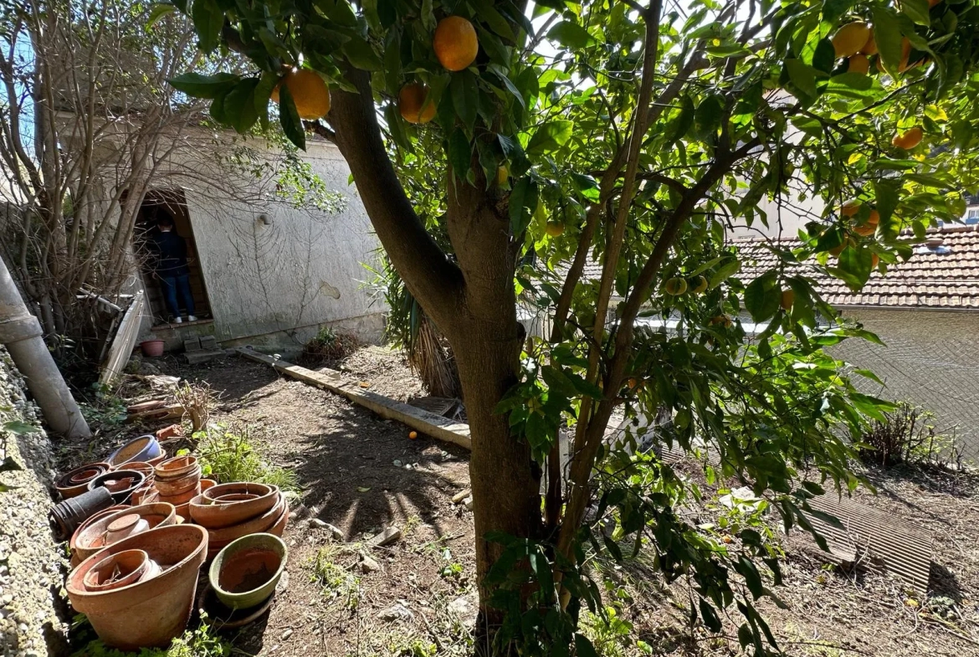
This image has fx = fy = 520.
What's the difference between how far pixel (x=497, y=520) is and how far the orange fruit on tree near (x=305, y=93) is from the camera?
About 0.51 m.
What's the difference between how far pixel (x=76, y=33) is and how far the black plastic pot near (x=79, y=510) is from the camera?
About 0.97 m.
What's the difference between how far the terracotta flower pot near (x=103, y=523) is and how far pixel (x=315, y=18) is from the camera?
About 1.15 m.
What is the true 3D distance from the terracotta flower pot near (x=103, y=523) to the black plastic pot near (x=79, y=510)?
About 0.20 m.
Could you estimate how far pixel (x=470, y=193) is from the camera?
About 1.04 m.
What's the 3D distance pixel (x=470, y=193) to the orange fruit on tree near (x=305, y=93)?
About 0.37 m.
In the actual world, pixel (x=497, y=520) is how far from pixel (x=315, y=18)?
About 1.09 m.
